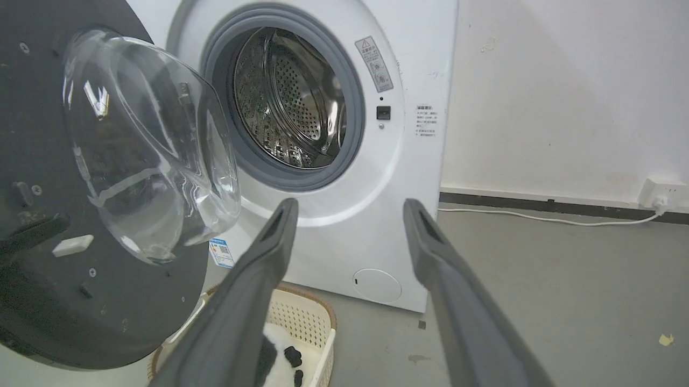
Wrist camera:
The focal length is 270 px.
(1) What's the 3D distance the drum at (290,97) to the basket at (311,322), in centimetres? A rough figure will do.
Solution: approximately 66 centimetres
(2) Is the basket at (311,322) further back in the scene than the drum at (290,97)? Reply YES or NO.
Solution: NO
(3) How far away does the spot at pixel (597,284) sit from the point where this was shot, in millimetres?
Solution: approximately 651 millimetres
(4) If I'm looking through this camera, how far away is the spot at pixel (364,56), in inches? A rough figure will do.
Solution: approximately 15 inches
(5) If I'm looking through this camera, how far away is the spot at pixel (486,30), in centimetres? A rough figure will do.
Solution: approximately 73 centimetres
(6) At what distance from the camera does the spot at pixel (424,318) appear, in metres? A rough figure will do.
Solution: approximately 0.62 metres
